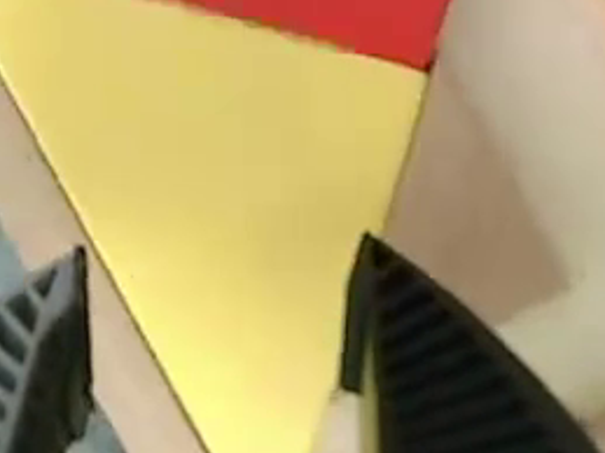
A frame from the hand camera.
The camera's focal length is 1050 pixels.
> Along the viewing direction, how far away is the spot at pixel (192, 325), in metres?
0.150 metres from the camera.
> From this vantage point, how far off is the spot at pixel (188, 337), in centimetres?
The camera is 15.1 centimetres from the spot at pixel (188, 337).
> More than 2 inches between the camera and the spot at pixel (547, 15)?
yep
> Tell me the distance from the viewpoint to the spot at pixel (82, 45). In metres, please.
Close to 0.143 metres.
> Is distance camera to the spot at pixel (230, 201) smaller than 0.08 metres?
nope
